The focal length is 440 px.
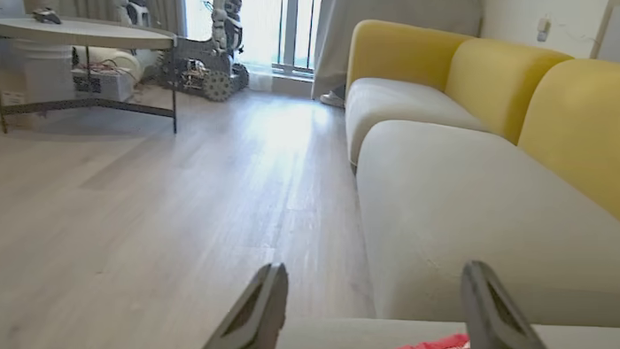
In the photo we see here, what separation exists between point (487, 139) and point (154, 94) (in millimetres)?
2284

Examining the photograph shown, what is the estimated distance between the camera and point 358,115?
185.4 centimetres

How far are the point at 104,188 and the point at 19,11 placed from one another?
5.374ft

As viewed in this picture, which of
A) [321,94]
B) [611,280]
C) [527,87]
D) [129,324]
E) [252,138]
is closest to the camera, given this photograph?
[611,280]

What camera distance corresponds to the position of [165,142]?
218.5cm

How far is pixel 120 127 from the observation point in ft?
7.645

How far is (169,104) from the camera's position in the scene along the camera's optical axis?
2802 mm

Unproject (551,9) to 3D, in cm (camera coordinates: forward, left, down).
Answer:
(208.1, -119.4, -82.5)

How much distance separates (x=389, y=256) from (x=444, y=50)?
2.117 m

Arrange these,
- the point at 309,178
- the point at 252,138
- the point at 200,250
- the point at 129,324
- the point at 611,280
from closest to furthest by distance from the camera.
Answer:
the point at 611,280, the point at 129,324, the point at 200,250, the point at 309,178, the point at 252,138

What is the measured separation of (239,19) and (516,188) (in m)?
2.649

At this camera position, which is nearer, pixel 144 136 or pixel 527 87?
pixel 527 87

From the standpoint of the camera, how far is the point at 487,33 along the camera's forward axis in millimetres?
2886

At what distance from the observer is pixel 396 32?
2.678 m

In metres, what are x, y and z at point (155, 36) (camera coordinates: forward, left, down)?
(2.199, 0.712, -0.640)

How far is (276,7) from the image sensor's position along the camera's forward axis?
3672mm

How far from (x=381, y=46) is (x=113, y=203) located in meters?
1.831

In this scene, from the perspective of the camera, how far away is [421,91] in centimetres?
221.2

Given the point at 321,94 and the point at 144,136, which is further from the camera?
the point at 321,94

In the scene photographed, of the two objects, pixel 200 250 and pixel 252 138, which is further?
pixel 252 138

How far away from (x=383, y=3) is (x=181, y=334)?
2.819 metres

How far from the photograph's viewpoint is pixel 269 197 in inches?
66.82

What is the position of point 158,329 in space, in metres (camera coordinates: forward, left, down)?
(0.991, 0.329, 0.341)
